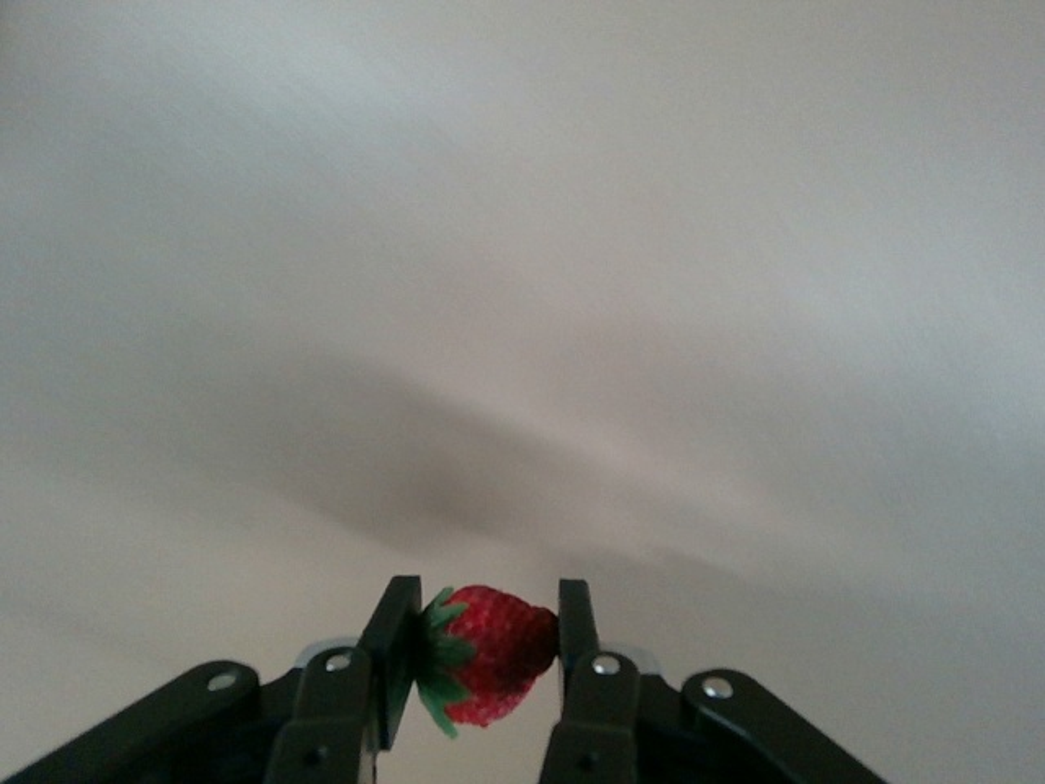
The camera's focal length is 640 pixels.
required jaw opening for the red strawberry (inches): 1.2
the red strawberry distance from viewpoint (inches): 5.4
